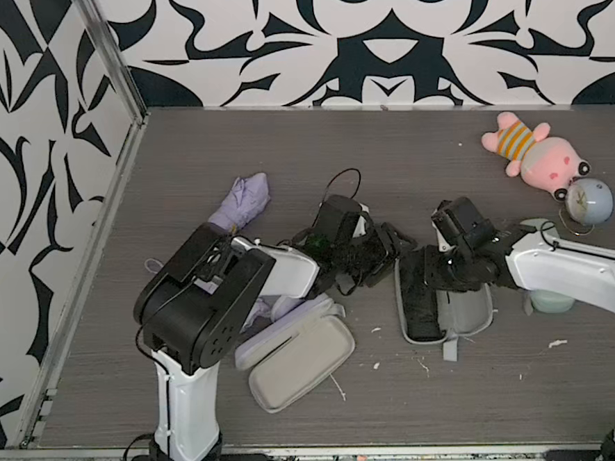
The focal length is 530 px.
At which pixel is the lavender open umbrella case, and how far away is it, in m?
(313, 354), 0.858 m
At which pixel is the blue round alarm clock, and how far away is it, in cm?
(588, 202), 97.4 cm
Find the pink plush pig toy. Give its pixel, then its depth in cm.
(551, 164), 104.8 cm
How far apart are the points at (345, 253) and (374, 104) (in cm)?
52.6
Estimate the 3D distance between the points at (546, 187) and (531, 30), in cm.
33.8
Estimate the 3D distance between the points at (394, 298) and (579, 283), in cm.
40.7
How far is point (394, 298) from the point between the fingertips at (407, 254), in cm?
8.3
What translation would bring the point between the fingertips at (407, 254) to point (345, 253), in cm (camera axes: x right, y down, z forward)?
-10.7, -2.3, -12.1
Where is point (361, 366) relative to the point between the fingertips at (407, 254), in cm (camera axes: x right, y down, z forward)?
-8.2, 16.7, -9.5
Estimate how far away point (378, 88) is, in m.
1.240
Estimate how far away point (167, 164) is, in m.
1.151
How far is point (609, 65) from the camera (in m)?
1.173
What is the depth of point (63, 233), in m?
0.959
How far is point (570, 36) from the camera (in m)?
1.137
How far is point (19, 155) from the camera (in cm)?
86.1
